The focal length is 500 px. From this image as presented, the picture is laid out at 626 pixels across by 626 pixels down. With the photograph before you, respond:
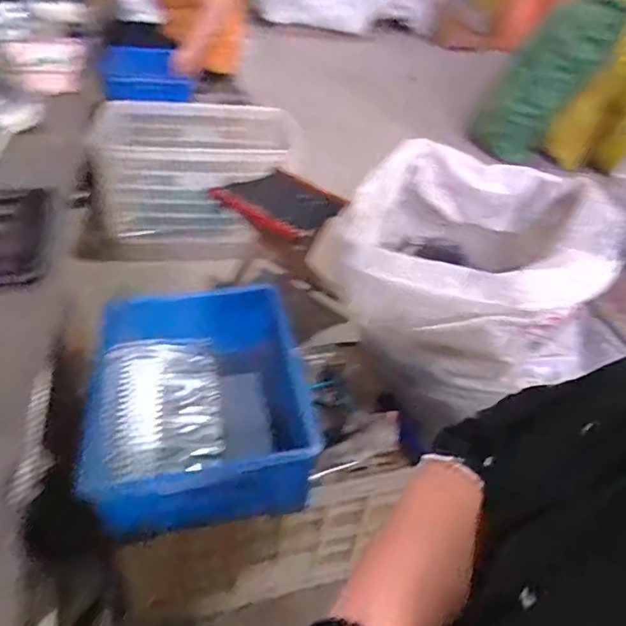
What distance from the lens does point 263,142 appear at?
1.97 metres

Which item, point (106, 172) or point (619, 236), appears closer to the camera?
point (619, 236)

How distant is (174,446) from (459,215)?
572 mm

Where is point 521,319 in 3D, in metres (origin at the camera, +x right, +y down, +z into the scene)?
(0.259, 0.008, 0.626)

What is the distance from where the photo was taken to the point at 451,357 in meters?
0.65

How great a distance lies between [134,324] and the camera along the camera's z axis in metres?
0.78

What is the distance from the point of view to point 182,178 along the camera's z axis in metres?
1.57

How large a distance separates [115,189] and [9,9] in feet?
1.70

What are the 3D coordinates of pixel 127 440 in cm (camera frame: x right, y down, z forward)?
(-24.5, 16.9, 66.5)

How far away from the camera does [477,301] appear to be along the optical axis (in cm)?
62.2

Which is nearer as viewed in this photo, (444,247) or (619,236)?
(619,236)

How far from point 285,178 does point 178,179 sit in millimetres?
399

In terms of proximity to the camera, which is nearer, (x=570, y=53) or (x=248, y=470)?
(x=248, y=470)

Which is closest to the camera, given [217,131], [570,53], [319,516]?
[319,516]

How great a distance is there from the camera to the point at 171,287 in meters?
1.45

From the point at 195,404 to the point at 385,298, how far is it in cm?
33.7

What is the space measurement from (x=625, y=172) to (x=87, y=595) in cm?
104.8

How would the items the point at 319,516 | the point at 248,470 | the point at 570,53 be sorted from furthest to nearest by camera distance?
the point at 570,53 > the point at 319,516 > the point at 248,470

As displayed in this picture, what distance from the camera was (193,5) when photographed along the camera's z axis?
2.31m

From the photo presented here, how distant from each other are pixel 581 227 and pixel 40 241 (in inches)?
25.19

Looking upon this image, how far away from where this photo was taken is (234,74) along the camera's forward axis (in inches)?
104.48

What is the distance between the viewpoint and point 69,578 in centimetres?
73.4

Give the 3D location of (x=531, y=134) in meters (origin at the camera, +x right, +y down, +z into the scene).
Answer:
(1.089, -0.886, 2.500)
